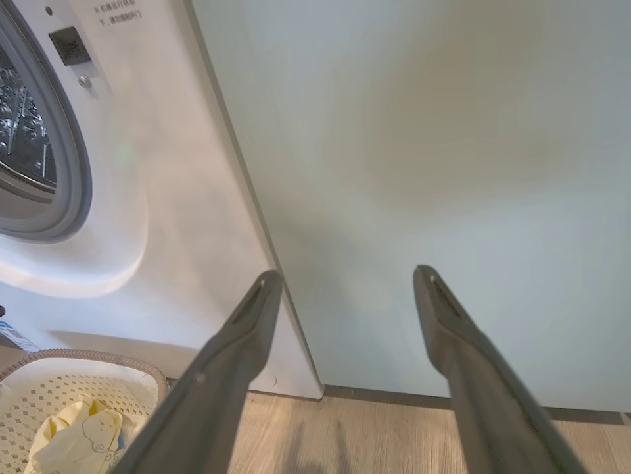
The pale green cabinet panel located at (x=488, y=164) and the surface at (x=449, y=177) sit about 0.024 meters from each other.
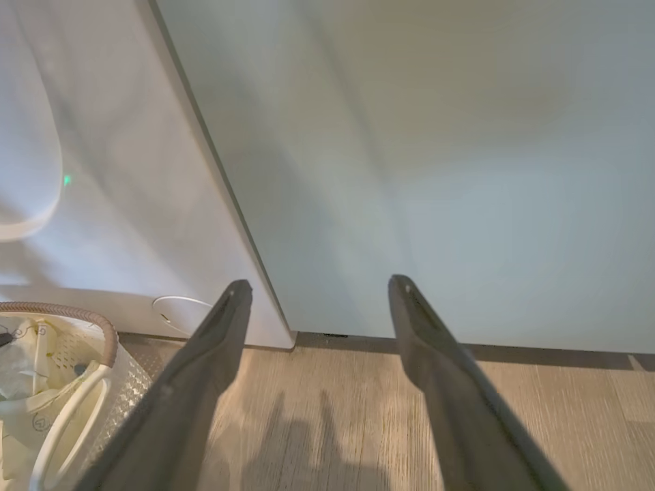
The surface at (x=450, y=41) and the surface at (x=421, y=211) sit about 0.104 meters from each other.
